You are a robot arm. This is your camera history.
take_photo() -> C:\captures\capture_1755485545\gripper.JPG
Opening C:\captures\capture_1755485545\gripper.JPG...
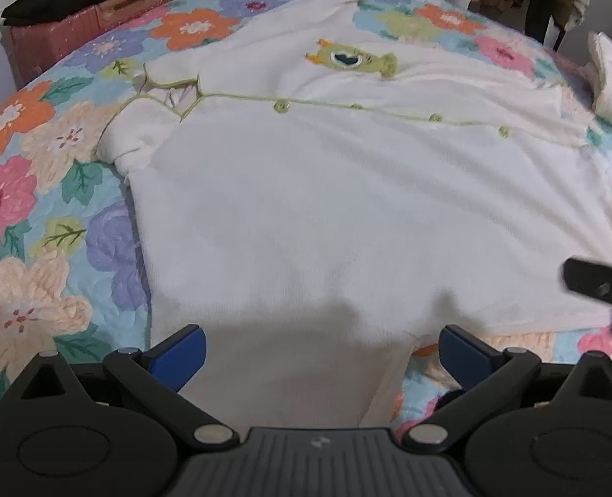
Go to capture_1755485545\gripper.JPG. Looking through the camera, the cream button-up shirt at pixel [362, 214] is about 34.4cm away.
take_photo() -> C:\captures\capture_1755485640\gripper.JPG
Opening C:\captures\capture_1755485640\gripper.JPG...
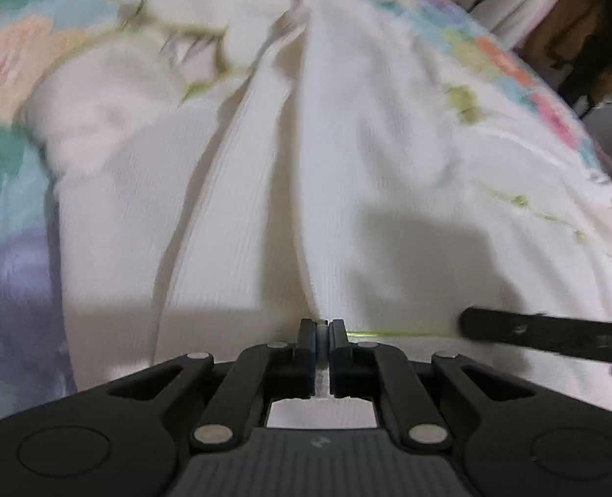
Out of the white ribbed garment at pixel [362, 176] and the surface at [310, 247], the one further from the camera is the white ribbed garment at pixel [362, 176].
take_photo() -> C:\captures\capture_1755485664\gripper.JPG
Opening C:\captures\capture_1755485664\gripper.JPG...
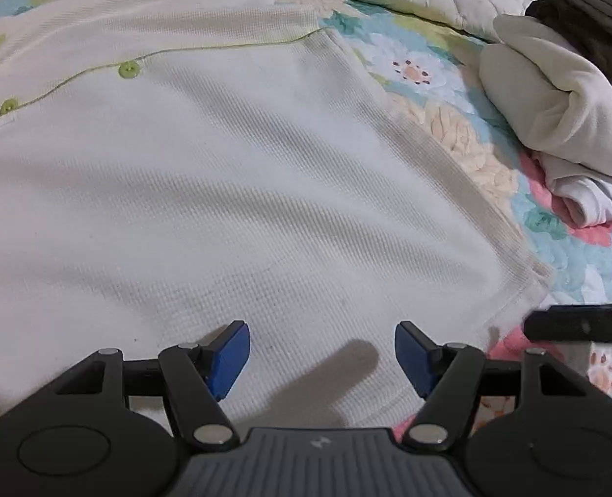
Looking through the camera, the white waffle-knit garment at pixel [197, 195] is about 19.0cm away.
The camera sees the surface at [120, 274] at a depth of 16.4cm.
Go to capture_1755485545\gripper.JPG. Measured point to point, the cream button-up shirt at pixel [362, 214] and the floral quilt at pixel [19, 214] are 39.0cm apart.
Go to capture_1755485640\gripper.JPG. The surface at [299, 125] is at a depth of 22.6cm.
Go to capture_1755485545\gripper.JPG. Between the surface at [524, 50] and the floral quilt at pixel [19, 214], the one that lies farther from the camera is the surface at [524, 50].
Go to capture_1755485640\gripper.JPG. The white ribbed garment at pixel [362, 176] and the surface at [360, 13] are 27.1cm apart.
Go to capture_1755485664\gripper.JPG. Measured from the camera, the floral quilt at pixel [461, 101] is 36.8cm away.
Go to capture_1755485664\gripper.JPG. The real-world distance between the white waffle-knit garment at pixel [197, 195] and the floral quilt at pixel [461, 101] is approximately 32.4cm.
